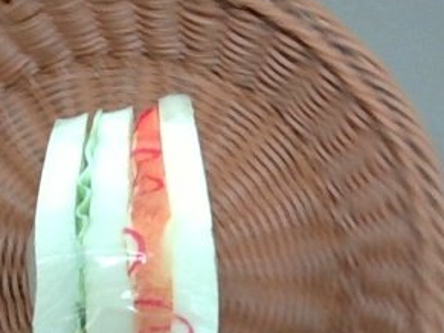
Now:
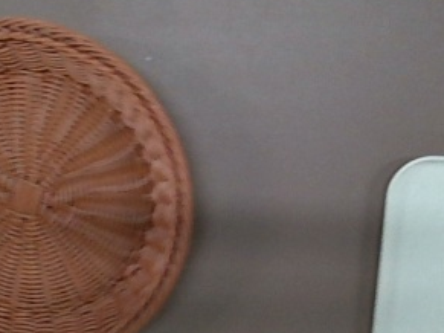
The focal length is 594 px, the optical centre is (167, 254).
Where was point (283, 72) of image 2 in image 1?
out of view
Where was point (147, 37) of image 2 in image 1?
[415, 102]
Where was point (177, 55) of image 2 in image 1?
out of view
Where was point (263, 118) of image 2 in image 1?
out of view
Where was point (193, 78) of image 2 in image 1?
out of view
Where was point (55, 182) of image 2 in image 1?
hidden
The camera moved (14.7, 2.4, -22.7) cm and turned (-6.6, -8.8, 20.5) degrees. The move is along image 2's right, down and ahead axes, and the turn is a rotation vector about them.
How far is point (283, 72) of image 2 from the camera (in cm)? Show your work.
In image 1: out of view, so can't triangulate
Depth ≈ 49.5 cm
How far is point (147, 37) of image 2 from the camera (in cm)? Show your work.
In image 1: (415, 102)
Lens distortion: small
Corrected for the turn = (415, 102) rotated by (6.6, 8.8, -20.5) degrees = (450, -93)
Parallax in x = 450 - 147 = 303 px
Pixels from centre = 450 - 167 = 283 px
Depth = (focal length * move right - pixels from centre * move ahead) / parallax = (594 * 14.7 - 283 * (-22.7)) / 303 = (8731.8 - (-6424.1)) / 303 = 15155.9 / 303 = 50.0 cm
